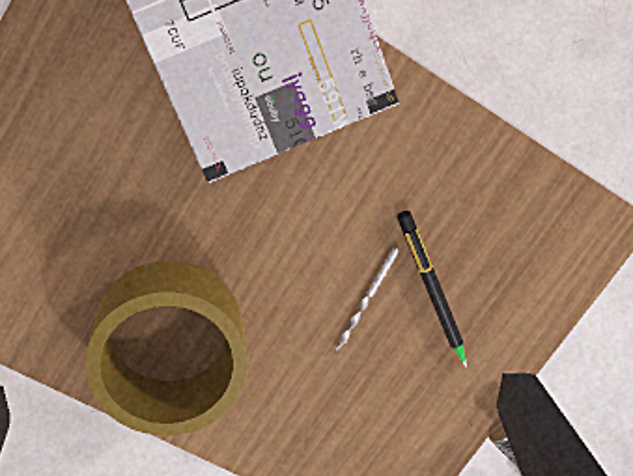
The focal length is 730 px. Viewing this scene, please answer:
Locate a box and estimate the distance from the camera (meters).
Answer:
[251,12], 0.358 meters

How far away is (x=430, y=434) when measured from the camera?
522mm

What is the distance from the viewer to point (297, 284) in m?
0.47

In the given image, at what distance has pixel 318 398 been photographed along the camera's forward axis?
1.636 feet

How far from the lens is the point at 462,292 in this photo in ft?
1.60

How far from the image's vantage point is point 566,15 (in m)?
0.44

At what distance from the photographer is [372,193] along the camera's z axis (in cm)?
45.5

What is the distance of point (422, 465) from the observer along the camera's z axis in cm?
53.0

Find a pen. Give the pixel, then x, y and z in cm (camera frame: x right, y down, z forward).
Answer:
(432, 282), at (7.2, 2.8, 47.2)
